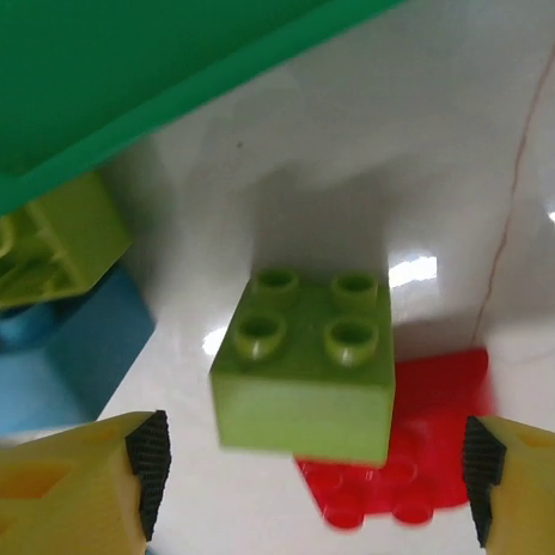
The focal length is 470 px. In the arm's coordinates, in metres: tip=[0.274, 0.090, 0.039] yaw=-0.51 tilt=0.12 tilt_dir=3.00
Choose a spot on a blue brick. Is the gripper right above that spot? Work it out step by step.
Blue brick: at (14, 364)
Where the gripper would land: (316, 436)
Offset right in the picture ≈ -0.053 m
Offset up in the picture ≈ 0.019 m
Picture right, in the arm's axes = (cos(yaw), sin(yaw)) = (cos(-0.51), sin(-0.51)) = (0.873, -0.488)
Picture up, in the arm's axes = (-sin(yaw), cos(yaw)) = (0.488, 0.873)
Move = offset right × picture right + offset up × picture up = -0.053 × (0.873, -0.488) + 0.019 × (0.488, 0.873) = (-0.037, 0.042) m
Target = tip + move = (0.274, 0.090) + (-0.037, 0.042) = (0.237, 0.132) m
Distance to move = √((-0.037)² + 0.042²) = 0.056 m
Lined up (within 0.02 m)? 0.056 ≥ 0.02, so no
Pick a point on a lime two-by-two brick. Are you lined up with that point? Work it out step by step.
Lime two-by-two brick: at (306, 364)
Where the gripper would land: (316, 436)
Offset right in the picture ≈ -0.002 m
Offset up in the picture ≈ 0.022 m
Picture right, in the arm's axes = (cos(yaw), sin(yaw)) = (cos(-0.51), sin(-0.51)) = (0.873, -0.488)
Picture up, in the arm's axes = (-sin(yaw), cos(yaw)) = (0.488, 0.873)
Move = offset right × picture right + offset up × picture up = -0.002 × (0.873, -0.488) + 0.022 × (0.488, 0.873) = (0.009, 0.020) m
Target = tip + move = (0.274, 0.090) + (0.009, 0.020) = (0.283, 0.110) m
Distance to move = √(0.009² + 0.020²) = 0.022 m
Lined up (within 0.02 m)? 0.022 ≥ 0.02, so no
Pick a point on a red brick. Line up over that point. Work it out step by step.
Red brick: at (420, 458)
Where the gripper would land: (316, 436)
Offset right in the picture ≈ 0.022 m
Offset up in the picture ≈ -0.011 m
Picture right, in the arm's axes = (cos(yaw), sin(yaw)) = (cos(-0.51), sin(-0.51)) = (0.873, -0.488)
Picture up, in the arm's axes = (-sin(yaw), cos(yaw)) = (0.488, 0.873)
Move = offset right × picture right + offset up × picture up = 0.022 × (0.873, -0.488) + (-0.011) × (0.488, 0.873) = (0.014, -0.020) m
Target = tip + move = (0.274, 0.090) + (0.014, -0.020) = (0.288, 0.070) m
Distance to move = √(0.014² + (-0.020)²) = 0.024 m
Lined up before moving (within 0.02 m)? 0.024 ≥ 0.02, so no
